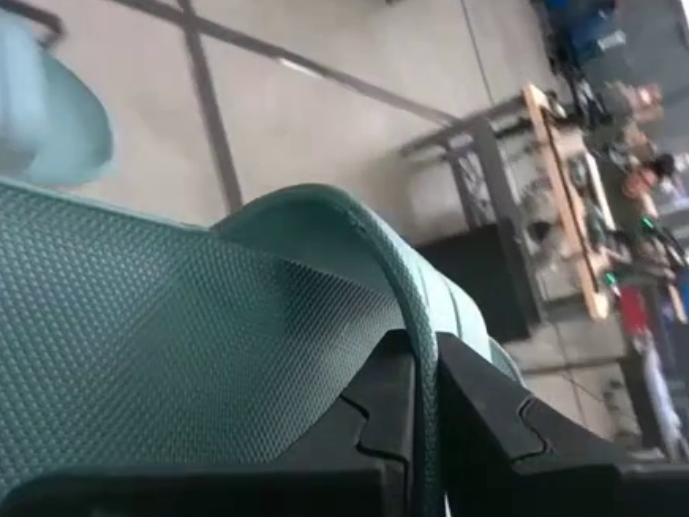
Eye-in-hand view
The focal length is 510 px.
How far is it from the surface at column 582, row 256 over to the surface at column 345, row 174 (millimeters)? 1265 mm
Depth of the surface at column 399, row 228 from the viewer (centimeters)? 277.3 cm
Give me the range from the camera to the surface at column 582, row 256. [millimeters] 2528 mm
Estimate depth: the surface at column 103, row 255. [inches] 4.3 in
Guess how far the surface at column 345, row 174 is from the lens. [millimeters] 2505 mm
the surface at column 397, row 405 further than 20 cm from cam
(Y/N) N
